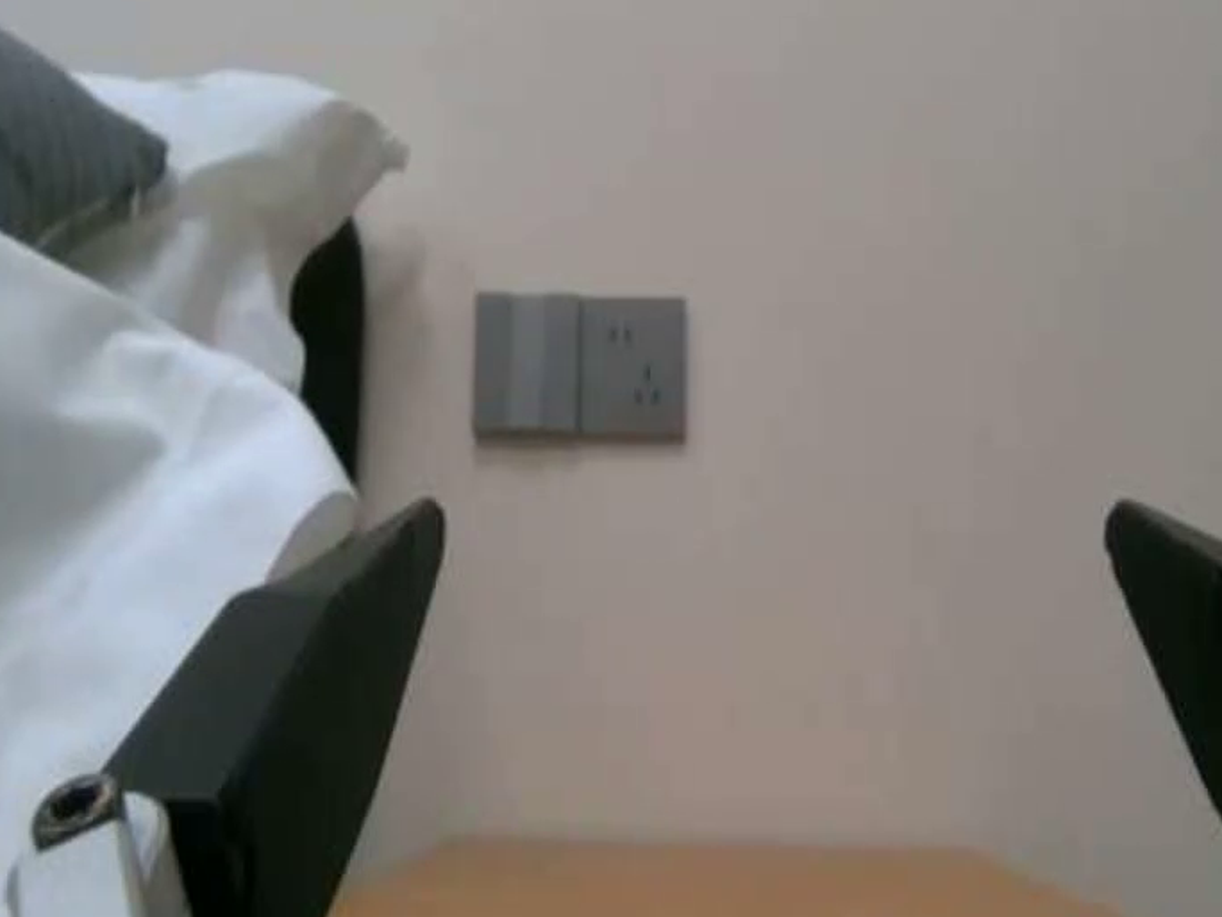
<question>Across, is the grey wall switch plate at (631, 335) bigger than 4cm?</question>
<answer>Yes.</answer>
<question>distance from camera to the grey wall switch plate at (631, 335)? I need it in cm.</question>
<answer>73.9</answer>
